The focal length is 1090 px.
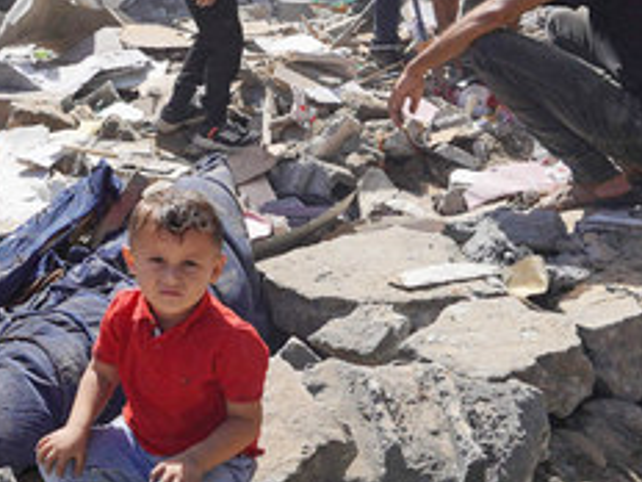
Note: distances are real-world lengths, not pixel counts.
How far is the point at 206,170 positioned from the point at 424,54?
0.98 meters

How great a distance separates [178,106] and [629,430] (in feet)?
9.37

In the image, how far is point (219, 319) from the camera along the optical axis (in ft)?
7.74

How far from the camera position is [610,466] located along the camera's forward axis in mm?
3246

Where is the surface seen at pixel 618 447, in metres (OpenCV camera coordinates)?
(0.85, 0.59, 3.31)

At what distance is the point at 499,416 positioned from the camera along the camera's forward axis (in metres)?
2.93

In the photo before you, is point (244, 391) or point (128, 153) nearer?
point (244, 391)

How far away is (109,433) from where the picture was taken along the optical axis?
2.51 metres

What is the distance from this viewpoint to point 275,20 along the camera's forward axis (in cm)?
866

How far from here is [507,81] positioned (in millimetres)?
4431

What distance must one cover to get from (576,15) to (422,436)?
2.41 m

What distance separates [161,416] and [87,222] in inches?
72.1

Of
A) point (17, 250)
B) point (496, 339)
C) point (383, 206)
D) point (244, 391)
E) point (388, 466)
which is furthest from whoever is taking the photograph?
point (383, 206)

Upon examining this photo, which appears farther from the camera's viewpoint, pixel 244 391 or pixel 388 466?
pixel 388 466

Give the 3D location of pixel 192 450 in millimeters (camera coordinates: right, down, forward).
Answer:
(-269, 428, 2292)

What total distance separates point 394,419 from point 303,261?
116cm

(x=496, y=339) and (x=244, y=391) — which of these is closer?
(x=244, y=391)

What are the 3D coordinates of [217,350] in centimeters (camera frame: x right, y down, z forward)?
(-22, 23, 233)

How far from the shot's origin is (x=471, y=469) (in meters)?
2.81

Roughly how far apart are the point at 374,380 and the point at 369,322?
0.45 metres

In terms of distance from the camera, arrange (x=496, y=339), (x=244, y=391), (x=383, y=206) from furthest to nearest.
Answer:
(x=383, y=206), (x=496, y=339), (x=244, y=391)

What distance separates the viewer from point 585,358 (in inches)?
131

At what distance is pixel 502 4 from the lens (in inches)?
155
